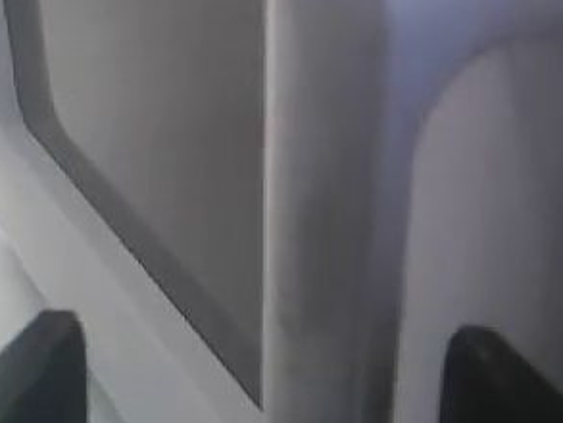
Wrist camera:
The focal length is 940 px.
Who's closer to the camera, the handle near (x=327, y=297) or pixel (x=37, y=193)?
handle near (x=327, y=297)
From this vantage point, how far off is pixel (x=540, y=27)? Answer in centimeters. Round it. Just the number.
10
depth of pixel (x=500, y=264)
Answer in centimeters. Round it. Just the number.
12
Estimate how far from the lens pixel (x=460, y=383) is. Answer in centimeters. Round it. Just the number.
11
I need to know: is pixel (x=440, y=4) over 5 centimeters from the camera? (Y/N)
Y.
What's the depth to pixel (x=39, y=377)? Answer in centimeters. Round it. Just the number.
10
